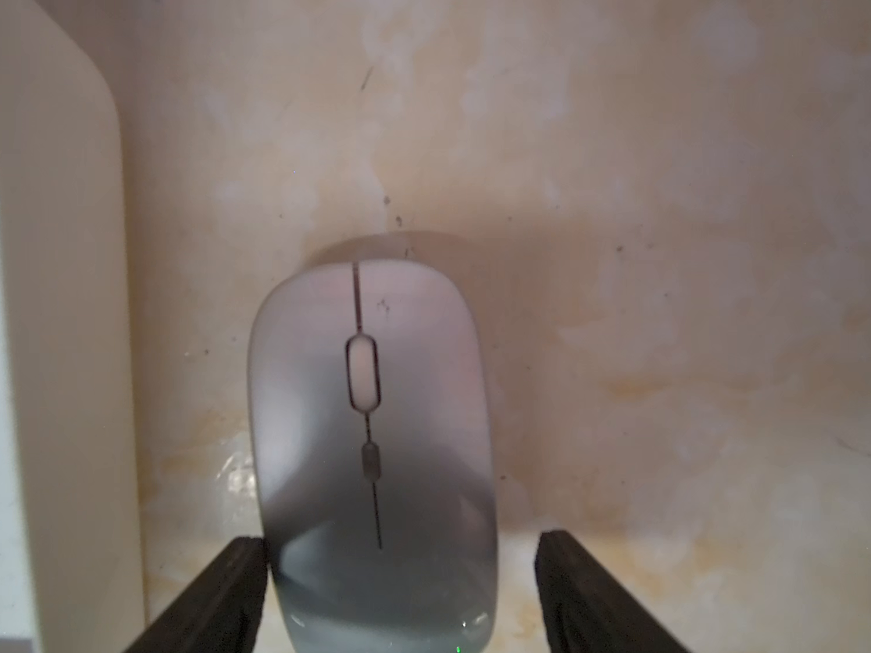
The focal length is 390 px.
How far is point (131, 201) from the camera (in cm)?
9.9
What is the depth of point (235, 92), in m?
0.096
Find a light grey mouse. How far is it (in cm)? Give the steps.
Position in the image: (367, 390)
Edges: (257, 480), (490, 460)
Size in the image = sqrt((490 - 257)^2 + (480 - 460)^2) = 234 px
Physical size: about 5.2 cm
Depth = focal length * physical size / size in the image = 390 * 5.2 / 234 = 8.7 cm
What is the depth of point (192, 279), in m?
0.103
